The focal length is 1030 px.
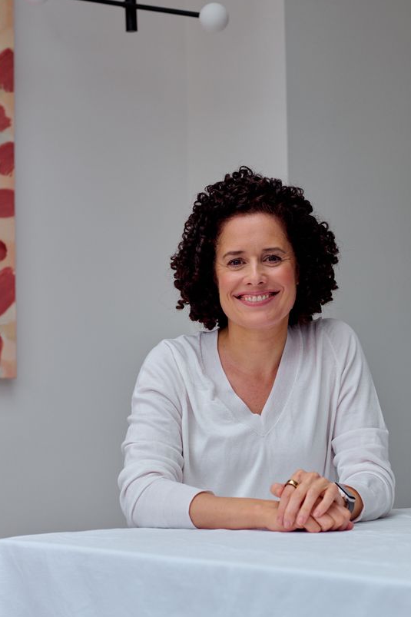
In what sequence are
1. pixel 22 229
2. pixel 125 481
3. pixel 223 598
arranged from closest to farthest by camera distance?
pixel 223 598, pixel 125 481, pixel 22 229

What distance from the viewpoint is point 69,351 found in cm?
281

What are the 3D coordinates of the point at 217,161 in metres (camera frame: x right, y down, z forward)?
(0.04, -0.42, 2.93)

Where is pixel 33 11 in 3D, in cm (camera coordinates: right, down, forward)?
(-47, -81, 279)

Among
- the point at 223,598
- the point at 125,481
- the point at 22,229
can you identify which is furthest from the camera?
the point at 22,229

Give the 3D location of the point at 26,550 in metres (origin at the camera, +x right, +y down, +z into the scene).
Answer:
(-0.23, 0.31, 1.33)

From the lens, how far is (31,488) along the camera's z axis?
8.99 feet

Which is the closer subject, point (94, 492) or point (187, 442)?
point (187, 442)

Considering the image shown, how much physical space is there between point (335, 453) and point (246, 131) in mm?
1173

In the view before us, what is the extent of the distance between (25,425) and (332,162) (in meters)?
1.07

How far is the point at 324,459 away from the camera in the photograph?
190cm

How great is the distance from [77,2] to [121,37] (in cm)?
16

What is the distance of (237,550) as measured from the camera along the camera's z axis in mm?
1196

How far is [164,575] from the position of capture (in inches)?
45.4

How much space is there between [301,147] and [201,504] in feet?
4.40

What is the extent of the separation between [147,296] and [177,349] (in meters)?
1.04

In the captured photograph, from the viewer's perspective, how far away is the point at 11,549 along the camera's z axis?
1.35m

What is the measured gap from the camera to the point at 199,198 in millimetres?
2014

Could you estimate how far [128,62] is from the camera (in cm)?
295

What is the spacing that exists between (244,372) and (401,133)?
1191 millimetres

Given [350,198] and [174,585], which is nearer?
[174,585]

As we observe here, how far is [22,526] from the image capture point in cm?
271
